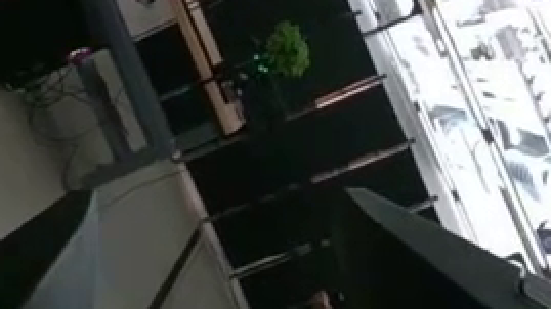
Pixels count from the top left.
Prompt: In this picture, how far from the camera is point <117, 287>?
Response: Maybe 10.0 ft.

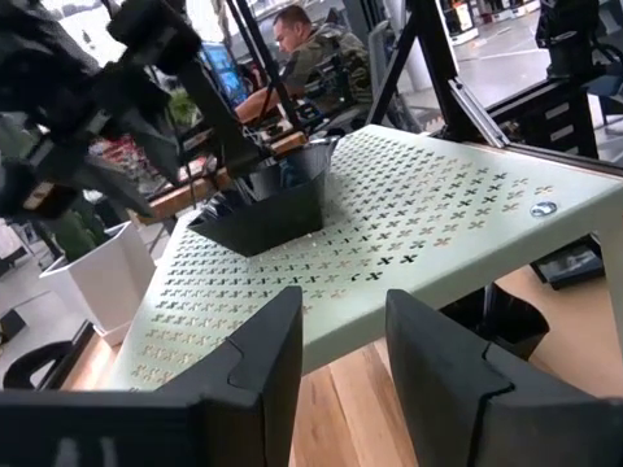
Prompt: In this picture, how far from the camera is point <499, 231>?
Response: Maybe 0.6 ft.

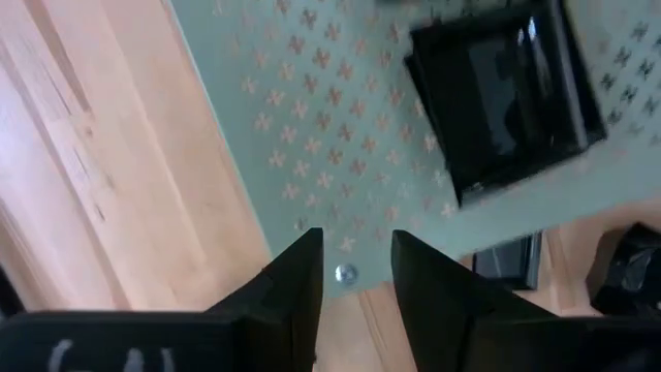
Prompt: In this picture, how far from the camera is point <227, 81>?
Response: Maybe 0.5 ft.

